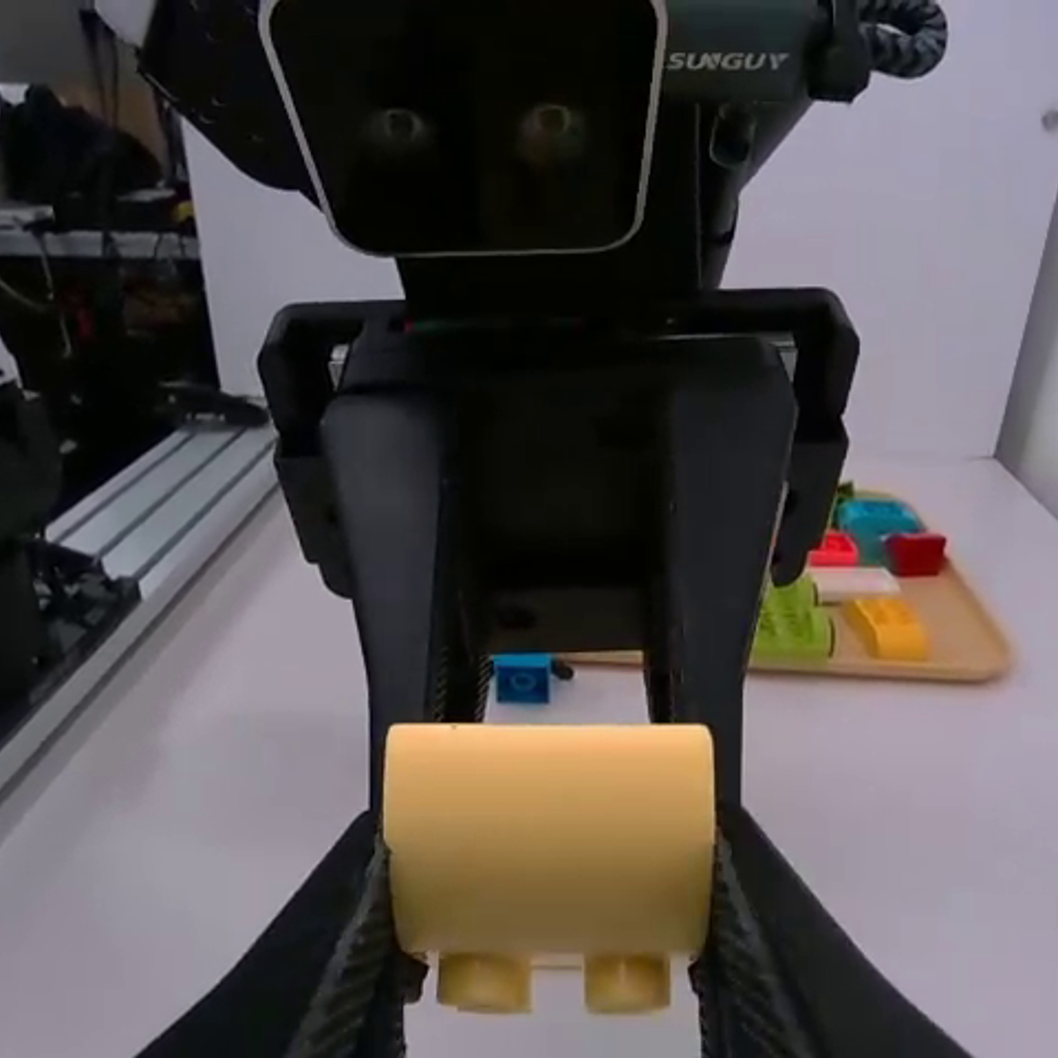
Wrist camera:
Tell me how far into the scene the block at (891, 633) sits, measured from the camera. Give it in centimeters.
Relative to the camera, the block at (891, 633) sits at a depth of 53.9 centimeters.
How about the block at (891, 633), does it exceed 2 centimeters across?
Yes.
